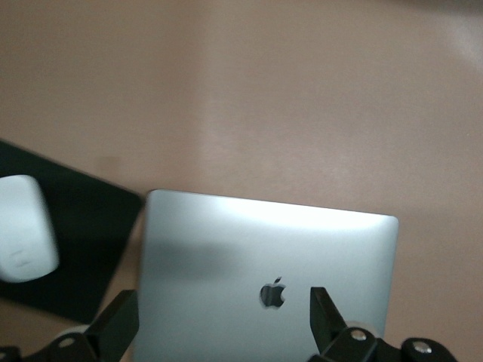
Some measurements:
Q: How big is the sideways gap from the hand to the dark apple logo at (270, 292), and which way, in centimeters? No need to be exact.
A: The lateral offset of the dark apple logo at (270, 292) from the gripper fingertips is 4 cm to the right.
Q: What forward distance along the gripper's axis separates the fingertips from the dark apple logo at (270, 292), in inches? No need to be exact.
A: The axial distance from the jaws to the dark apple logo at (270, 292) is 7 in.
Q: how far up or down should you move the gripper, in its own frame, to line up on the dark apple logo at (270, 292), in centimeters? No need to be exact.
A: For the arm to point straight at the dark apple logo at (270, 292), its up/down shift in the gripper frame is 8 cm down.
